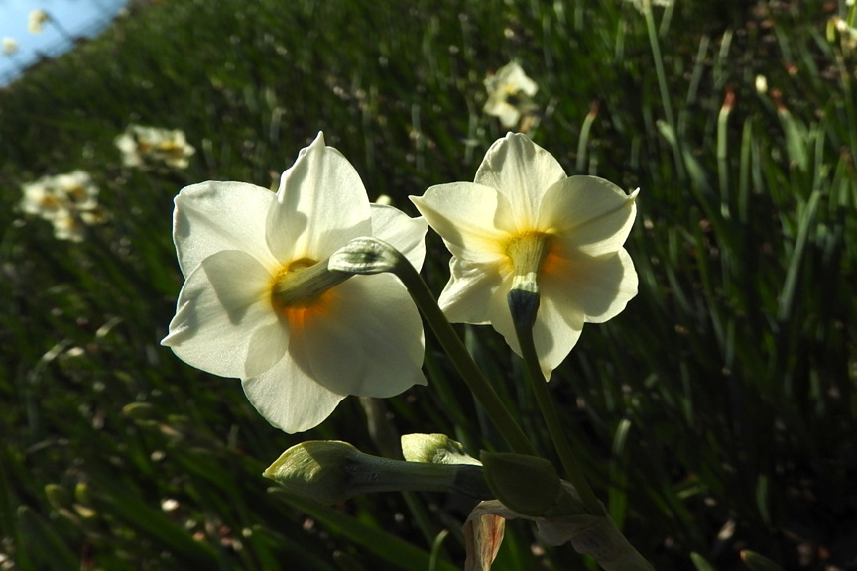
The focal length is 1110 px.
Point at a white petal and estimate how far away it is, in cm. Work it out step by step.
Pixel: (317, 205)
Edges: (286, 264), (339, 153)
Size in the image = sqrt((339 - 286)^2 + (264 - 153)^2) = 123 px
Actual size ≈ 2.0 cm
Distance = focal length * actual size / size in the image = 1110 * 2.0 / 123 = 18.0 cm
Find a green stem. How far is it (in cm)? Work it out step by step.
Pixel: (543, 395)
Edges: (512, 290), (589, 513)
Size in the image = sqrt((589 - 512)^2 + (513 - 290)^2) = 236 px
Actual size ≈ 3.6 cm
Distance = focal length * actual size / size in the image = 1110 * 3.6 / 236 = 16.9 cm
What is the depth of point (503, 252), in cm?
19.4
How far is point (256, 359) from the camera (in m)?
0.180
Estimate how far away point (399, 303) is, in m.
0.183
